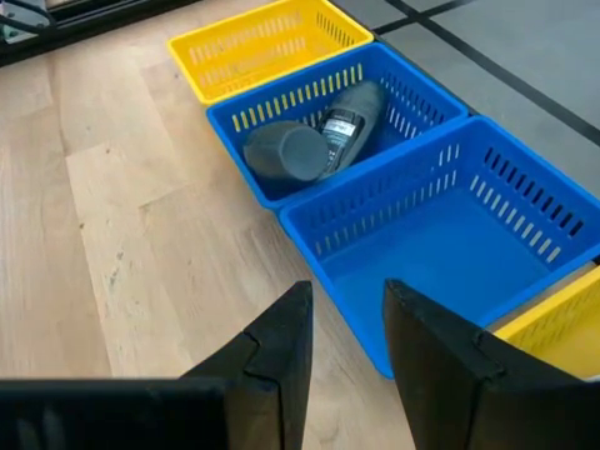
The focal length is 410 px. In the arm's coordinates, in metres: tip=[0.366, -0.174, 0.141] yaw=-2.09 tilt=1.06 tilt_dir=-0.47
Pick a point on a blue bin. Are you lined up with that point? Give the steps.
Blue bin: at (459, 218)
Where the gripper would land if it went straight down: (353, 429)
Gap right in the picture: about 0.084 m
Gap up in the picture: about 0.133 m
Picture right, in the arm's axes = (cos(yaw), sin(yaw)) = (cos(-2.09), sin(-2.09)) = (-0.496, -0.868)
Picture up, in the arm's axes = (-sin(yaw), cos(yaw)) = (0.868, -0.496)
Move = gap right * picture right + gap up * picture up = 0.084 * (-0.496, -0.868) + 0.133 * (0.868, -0.496) = (0.074, -0.139) m
Goal = tip + move = (0.366, -0.174) + (0.074, -0.139) = (0.440, -0.313) m
Distance to move = sqrt(0.074^2 + (-0.139)^2) = 0.157 m
Lined up (within 0.02 m)? 0.157 >= 0.02, so no
